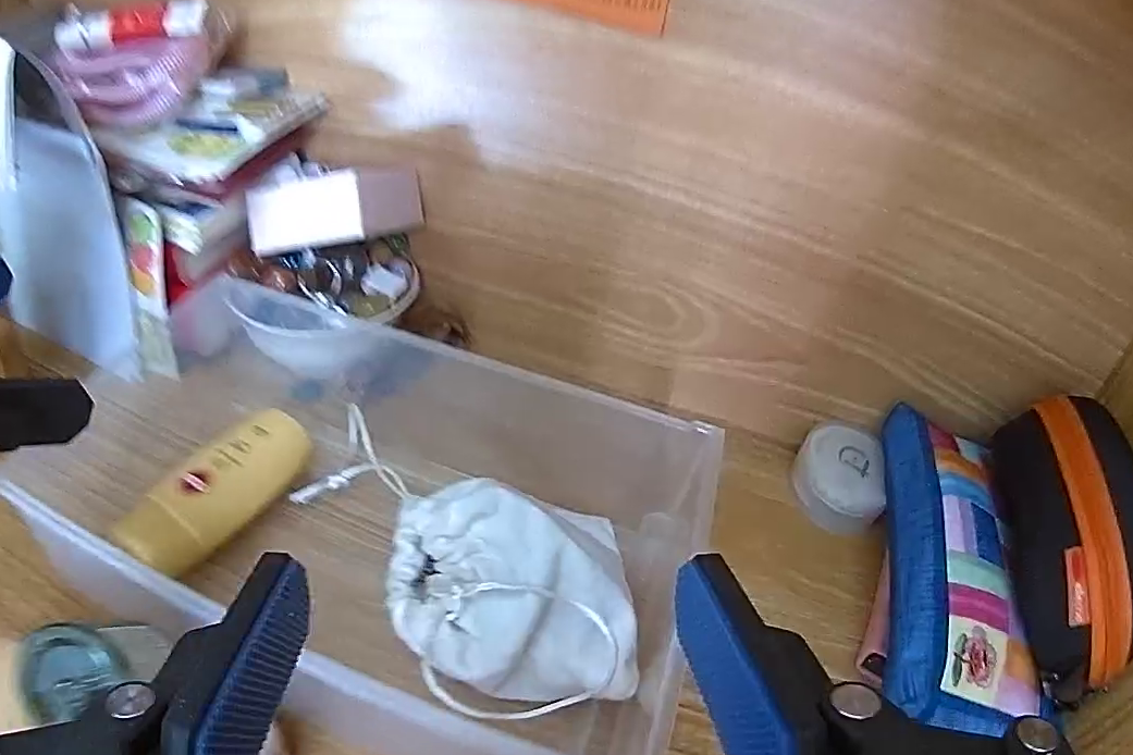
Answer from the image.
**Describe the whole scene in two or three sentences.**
A clear plastic bin on a wooden surface holds a yellow bottle and a white drawstring bag, with blue and black gripper jaws in the foreground. To the right are a small round white container, a colourful patchwork case and a black case with an orange zip strip. A cluttered pile of small items, including a pale pink box, sits at the upper left.

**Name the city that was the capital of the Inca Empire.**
Cusco

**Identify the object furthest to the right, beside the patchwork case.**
A black case with an orange zip strip

**width of the pouch near [509, 602]? (in cm)**
9.7 centimeters

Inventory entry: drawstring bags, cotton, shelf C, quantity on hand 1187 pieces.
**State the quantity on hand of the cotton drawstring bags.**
1187 pieces

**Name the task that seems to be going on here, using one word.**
Tidying

